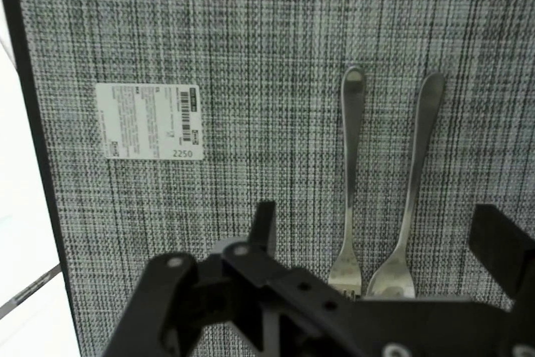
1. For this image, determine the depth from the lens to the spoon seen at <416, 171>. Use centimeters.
22.3 cm
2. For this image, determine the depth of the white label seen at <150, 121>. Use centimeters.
21.9 cm
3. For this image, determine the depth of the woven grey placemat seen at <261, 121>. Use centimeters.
21.9 cm
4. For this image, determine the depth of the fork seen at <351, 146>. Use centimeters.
22.0 cm
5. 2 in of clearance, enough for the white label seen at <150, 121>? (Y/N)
N
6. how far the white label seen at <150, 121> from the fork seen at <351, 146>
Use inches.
4.8 in
